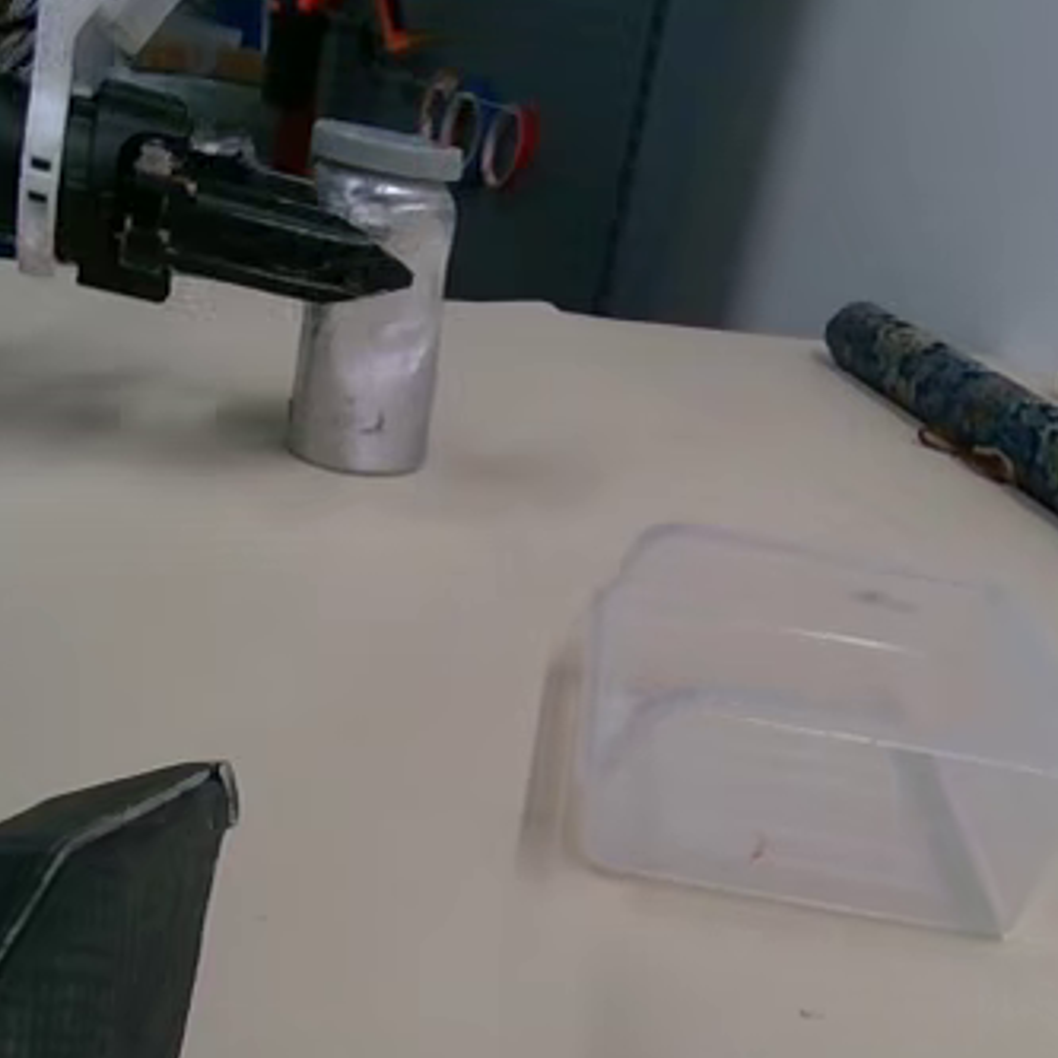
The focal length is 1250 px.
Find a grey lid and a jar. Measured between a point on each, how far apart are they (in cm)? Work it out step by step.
Grey lid: at (363, 147), depth ≈ 39.6 cm
Jar: at (363, 347), depth ≈ 42.9 cm
Offset across the image ≈ 5.5 cm
Depth offset = 42.9 − 39.6 = 3.3 cm
Straight-line distance = √(offset across the image² + depth offset²) = √(5.5² + 3.3²) = 6.4 cm
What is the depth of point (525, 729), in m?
0.315
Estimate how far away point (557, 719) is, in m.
0.322
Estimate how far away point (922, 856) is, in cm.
25.9
